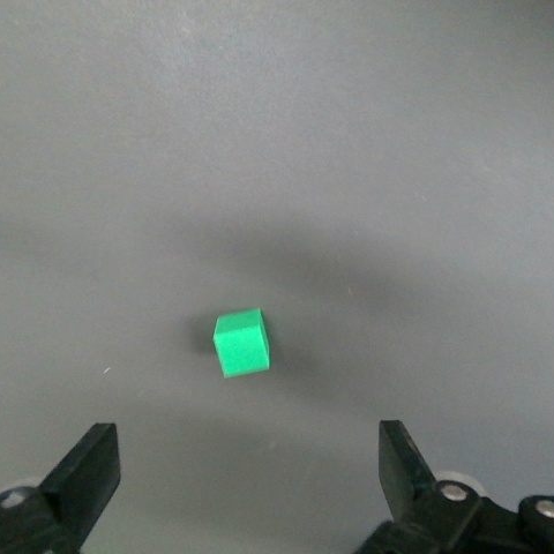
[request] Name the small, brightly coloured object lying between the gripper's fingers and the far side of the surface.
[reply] A green cube
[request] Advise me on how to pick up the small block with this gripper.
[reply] Line the two fingers up with opposite flat sides of the block, then close them gently and lift straight up.
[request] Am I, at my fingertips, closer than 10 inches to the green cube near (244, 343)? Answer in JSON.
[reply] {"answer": true}
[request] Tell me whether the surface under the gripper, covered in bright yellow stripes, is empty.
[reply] The surface is plain grey rather than striped yellow, and it isn't empty, as a small block rests on it.
